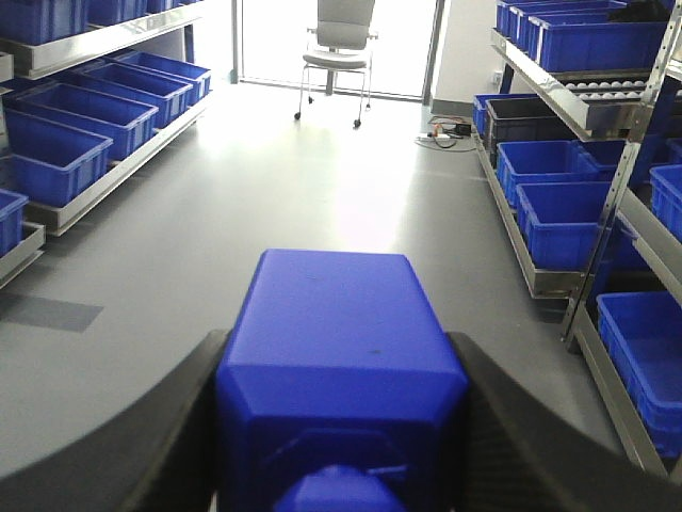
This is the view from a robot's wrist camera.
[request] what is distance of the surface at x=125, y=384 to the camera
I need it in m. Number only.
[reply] 1.437
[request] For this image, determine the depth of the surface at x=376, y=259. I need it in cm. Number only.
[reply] 15.0
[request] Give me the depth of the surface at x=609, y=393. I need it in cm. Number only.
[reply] 136.7
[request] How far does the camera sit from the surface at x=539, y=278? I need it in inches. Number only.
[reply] 67.8
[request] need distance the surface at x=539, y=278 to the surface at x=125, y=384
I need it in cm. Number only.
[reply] 128.8
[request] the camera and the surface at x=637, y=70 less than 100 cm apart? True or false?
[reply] False.
